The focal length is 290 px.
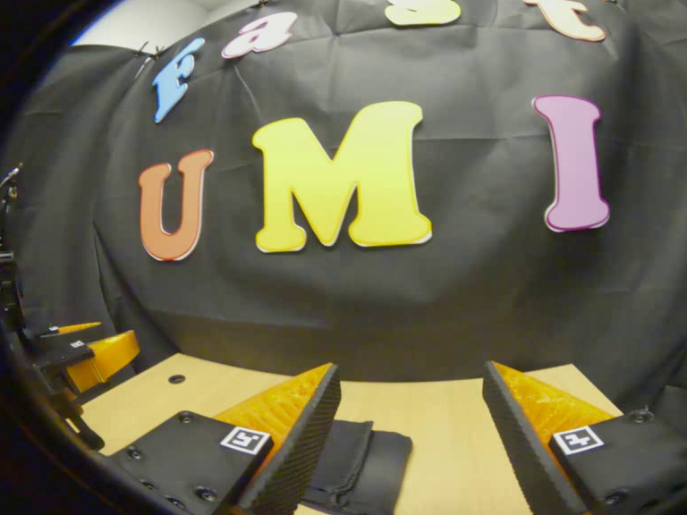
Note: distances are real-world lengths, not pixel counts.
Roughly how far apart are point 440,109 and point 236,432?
0.698 m

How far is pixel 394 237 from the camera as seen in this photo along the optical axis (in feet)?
2.031

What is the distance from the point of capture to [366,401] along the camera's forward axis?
623 mm

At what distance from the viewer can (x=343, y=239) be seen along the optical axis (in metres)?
0.653

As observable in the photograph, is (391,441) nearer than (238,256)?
Yes

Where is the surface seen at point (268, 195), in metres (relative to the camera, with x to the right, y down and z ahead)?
(-0.189, -0.168, 0.675)

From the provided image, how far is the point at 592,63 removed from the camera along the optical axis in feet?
1.208

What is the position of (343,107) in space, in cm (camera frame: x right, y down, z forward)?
(-2.2, -40.5, 60.7)

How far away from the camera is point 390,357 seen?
0.683 meters

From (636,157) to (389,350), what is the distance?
0.887m

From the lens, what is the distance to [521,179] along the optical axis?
51.5 cm

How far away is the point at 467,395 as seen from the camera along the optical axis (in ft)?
1.871

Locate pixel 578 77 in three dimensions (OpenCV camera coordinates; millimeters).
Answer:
(561, -547, 404)

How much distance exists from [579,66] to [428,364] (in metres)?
1.018

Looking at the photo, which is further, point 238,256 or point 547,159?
point 238,256

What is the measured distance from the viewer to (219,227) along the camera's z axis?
2.268ft

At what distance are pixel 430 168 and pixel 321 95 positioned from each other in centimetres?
35.4

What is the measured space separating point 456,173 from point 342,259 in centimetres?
33.9

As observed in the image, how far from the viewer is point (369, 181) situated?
612 mm

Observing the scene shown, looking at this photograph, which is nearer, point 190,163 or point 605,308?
point 605,308

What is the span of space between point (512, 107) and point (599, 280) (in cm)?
54.0
